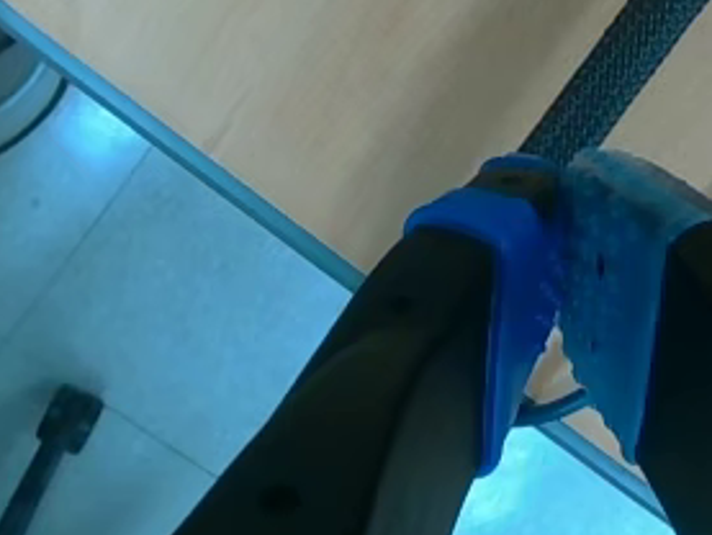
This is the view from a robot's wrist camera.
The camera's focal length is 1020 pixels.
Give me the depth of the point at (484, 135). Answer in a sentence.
The estimated depth of the point at (484, 135) from the camera is 0.262 meters.
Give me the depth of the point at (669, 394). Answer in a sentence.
The estimated depth of the point at (669, 394) from the camera is 0.102 meters.
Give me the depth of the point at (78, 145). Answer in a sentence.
The estimated depth of the point at (78, 145) from the camera is 1.035 meters.
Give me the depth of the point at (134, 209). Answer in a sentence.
The estimated depth of the point at (134, 209) from the camera is 1.060 meters.
